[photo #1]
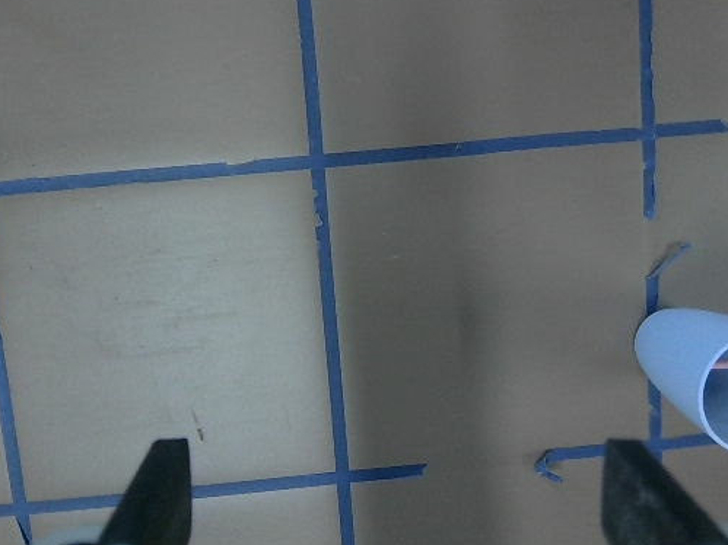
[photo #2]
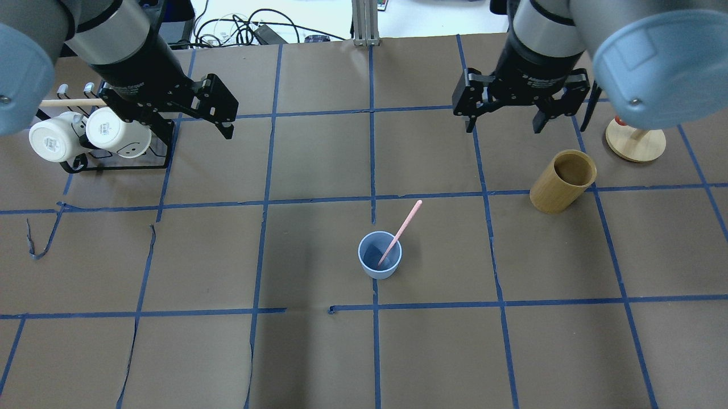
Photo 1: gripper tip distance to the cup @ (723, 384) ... 41.2 centimetres
